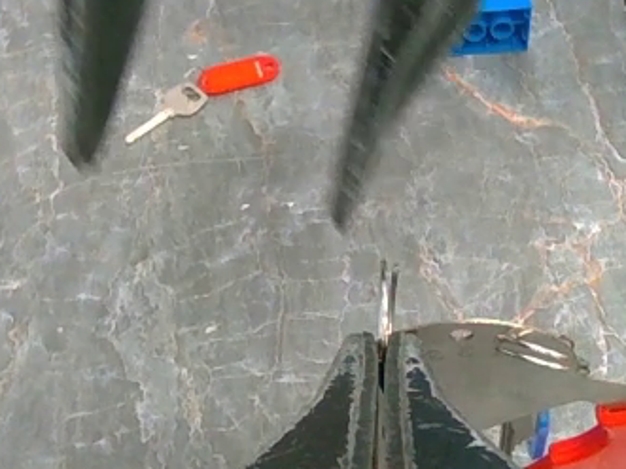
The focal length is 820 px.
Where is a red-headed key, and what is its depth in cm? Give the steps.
Pixel: (248, 72)
Edge pixels: (197, 85), (278, 64)
Size in the image = √((278 − 197)² + (85 − 64)²) = 84 px
True size ≈ 4.9 cm
Depth = focal length × true size / size in the image = 820 × 4.9 / 84 = 47.8 cm
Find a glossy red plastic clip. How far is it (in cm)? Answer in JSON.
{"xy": [594, 464], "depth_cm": 19.2}
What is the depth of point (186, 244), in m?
0.418
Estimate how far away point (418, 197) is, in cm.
42.6
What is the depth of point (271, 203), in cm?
42.9
